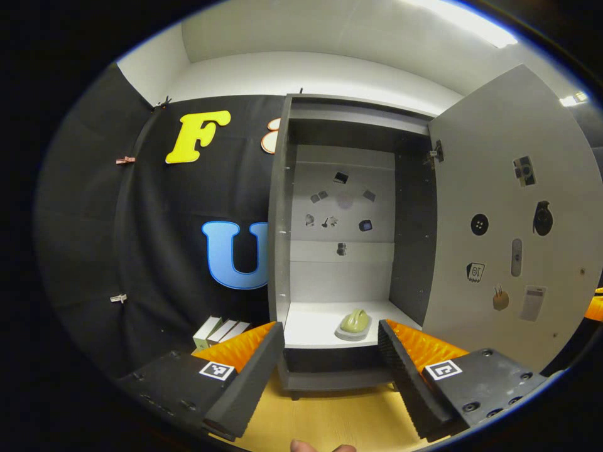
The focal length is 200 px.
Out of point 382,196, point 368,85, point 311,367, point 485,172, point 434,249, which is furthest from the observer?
point 368,85

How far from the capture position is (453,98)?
35.62 inches

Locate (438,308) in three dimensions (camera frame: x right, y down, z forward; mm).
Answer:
(294, 209, 329)

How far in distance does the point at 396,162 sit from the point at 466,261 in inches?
20.27

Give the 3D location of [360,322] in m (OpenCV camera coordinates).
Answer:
(0.137, 0.274, 0.427)

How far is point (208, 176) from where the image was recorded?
2.497 ft

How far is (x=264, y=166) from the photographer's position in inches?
31.21

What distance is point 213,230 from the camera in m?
0.755

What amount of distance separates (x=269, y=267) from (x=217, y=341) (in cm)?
33.7

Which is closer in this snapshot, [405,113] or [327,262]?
[405,113]

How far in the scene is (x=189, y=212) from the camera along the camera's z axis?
74.3 centimetres

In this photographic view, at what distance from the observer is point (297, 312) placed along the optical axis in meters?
0.568

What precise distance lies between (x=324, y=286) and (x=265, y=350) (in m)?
0.583

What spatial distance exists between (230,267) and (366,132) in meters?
0.722

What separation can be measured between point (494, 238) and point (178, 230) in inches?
38.52

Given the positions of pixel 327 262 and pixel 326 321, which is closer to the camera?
pixel 326 321

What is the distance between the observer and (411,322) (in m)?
0.433

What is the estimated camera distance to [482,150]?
22.7cm

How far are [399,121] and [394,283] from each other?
0.588 metres

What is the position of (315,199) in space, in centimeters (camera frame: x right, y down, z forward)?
(4.7, -10.1, 67.9)

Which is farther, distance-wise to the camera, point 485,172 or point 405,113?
point 405,113

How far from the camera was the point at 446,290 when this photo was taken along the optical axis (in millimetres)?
317

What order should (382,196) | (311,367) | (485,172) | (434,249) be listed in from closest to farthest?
(485,172)
(434,249)
(311,367)
(382,196)
